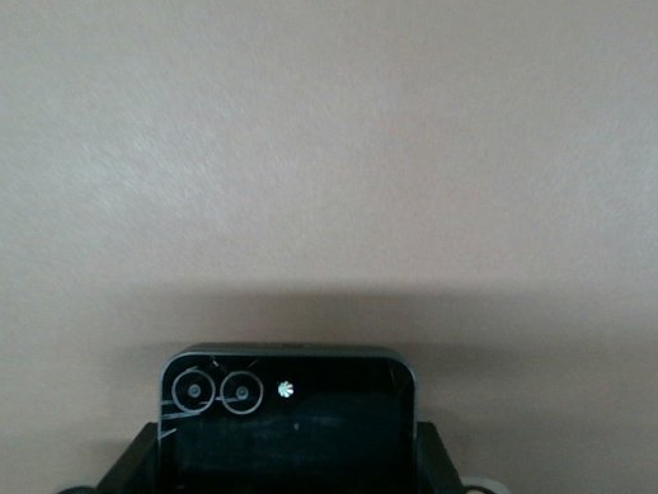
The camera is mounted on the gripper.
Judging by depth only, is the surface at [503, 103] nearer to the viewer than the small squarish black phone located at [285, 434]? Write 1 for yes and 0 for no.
0
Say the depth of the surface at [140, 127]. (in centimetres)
16.5cm
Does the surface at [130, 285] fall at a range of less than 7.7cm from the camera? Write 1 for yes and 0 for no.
0
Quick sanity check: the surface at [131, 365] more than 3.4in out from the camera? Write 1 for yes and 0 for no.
1
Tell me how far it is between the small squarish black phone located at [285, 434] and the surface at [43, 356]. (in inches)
3.5in
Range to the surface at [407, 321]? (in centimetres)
17.2cm
